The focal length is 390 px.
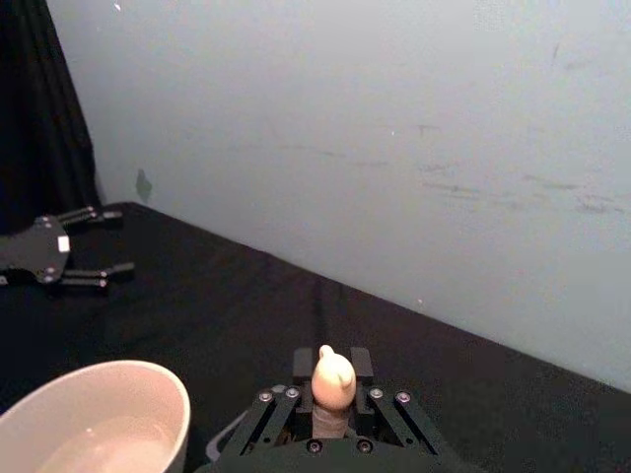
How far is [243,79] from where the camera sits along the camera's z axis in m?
0.53

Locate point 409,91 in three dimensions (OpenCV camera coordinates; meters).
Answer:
(0.097, -0.147, 0.390)

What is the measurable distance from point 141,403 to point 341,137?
0.34 metres

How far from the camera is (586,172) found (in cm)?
32.1

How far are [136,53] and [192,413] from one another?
1.965 ft

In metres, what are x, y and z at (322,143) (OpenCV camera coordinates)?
(0.012, -0.116, 0.482)

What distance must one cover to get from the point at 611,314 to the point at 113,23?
82.1 centimetres

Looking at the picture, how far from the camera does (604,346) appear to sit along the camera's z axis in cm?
35.9

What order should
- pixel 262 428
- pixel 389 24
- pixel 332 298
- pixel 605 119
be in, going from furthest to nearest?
1. pixel 332 298
2. pixel 389 24
3. pixel 605 119
4. pixel 262 428

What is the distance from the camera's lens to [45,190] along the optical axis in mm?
884

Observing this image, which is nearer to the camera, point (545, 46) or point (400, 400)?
point (400, 400)

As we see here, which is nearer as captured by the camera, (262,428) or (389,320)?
(262,428)

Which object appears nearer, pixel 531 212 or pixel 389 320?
pixel 531 212

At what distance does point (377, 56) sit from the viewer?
0.40 metres

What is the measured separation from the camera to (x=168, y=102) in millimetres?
653

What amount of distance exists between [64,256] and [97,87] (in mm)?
580

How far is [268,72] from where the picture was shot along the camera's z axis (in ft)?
1.62

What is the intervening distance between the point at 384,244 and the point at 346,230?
55mm

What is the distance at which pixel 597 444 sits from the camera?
30.9 centimetres

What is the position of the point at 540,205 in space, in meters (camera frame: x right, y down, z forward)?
(0.208, -0.029, 0.352)

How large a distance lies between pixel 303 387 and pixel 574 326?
345mm

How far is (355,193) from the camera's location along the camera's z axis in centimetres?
47.8

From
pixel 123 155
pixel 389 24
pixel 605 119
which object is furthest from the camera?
pixel 123 155
